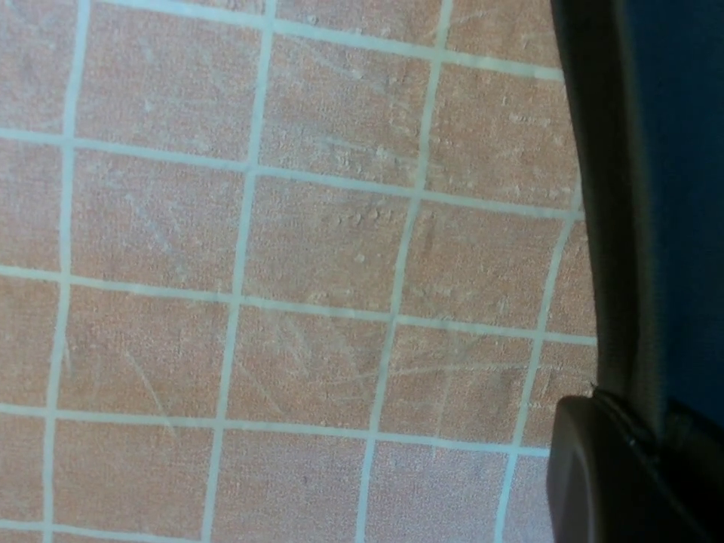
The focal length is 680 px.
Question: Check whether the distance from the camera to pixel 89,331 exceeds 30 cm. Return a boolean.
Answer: false

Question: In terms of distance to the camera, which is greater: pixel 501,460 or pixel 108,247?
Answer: pixel 501,460

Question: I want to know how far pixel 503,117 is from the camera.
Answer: 20.3 cm

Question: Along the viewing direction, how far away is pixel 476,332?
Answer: 21.6 cm

